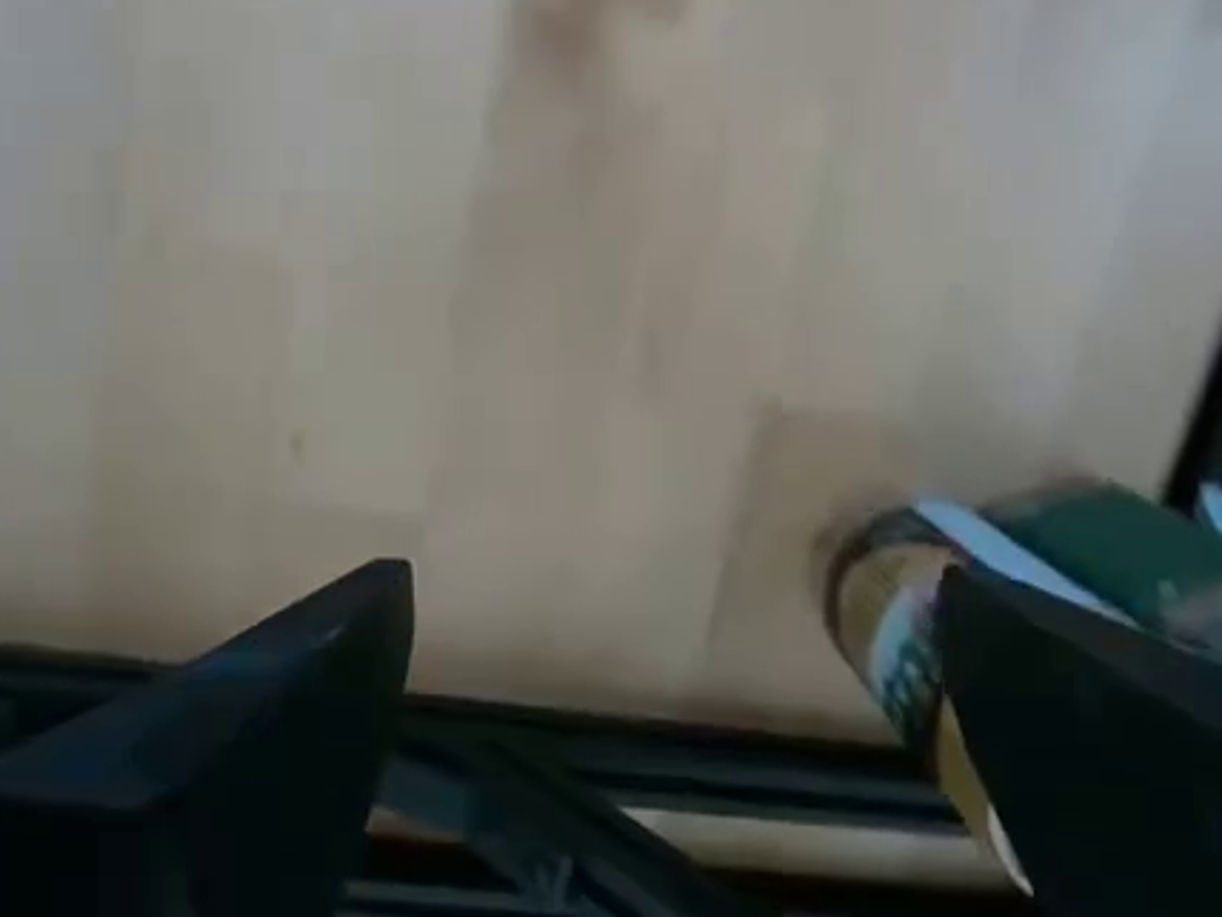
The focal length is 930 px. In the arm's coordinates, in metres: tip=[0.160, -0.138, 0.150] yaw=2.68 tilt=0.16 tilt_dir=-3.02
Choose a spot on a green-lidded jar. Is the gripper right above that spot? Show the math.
Green-lidded jar: at (1192, 584)
Where the gripper would land: (525, 366)
Gap right in the picture ≈ 0.156 m
Gap up in the picture ≈ -0.045 m
Picture right, in the arm's axes = (cos(yaw), sin(yaw)) = (cos(2.68), sin(2.68)) = (-0.895, 0.445)
Picture up, in the arm's axes = (-sin(yaw), cos(yaw)) = (-0.445, -0.895)
Move = gap right · picture right + gap up · picture up = 0.156 · (-0.895, 0.445) + (-0.045) · (-0.445, -0.895) = (-0.120, 0.110) m
Target = tip + move = (0.160, -0.138) + (-0.120, 0.110) = (0.040, -0.028) m
Length of the move = √((-0.120)² + 0.110²) = 0.163 m
Lined up (within 0.02 m)? 0.163 ≥ 0.02, so no
